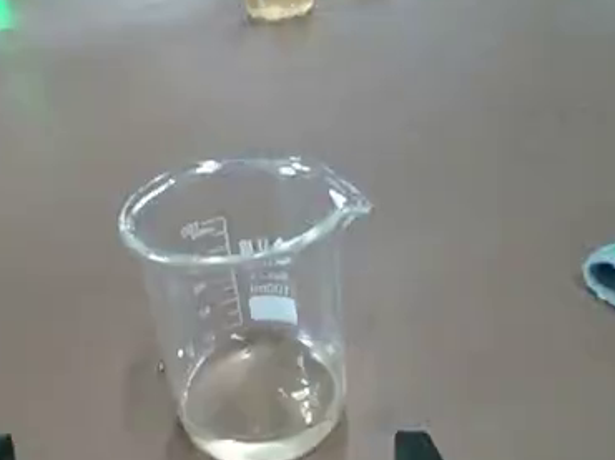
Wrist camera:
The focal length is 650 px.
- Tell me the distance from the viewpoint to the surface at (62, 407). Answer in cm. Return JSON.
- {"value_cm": 21}
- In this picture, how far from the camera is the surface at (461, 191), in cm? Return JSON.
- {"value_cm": 31}
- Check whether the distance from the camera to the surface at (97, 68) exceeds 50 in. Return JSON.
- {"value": false}
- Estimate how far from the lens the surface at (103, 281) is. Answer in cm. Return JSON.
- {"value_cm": 27}
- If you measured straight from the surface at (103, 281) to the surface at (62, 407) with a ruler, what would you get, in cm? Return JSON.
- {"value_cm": 7}
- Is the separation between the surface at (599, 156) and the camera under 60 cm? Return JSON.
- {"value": true}
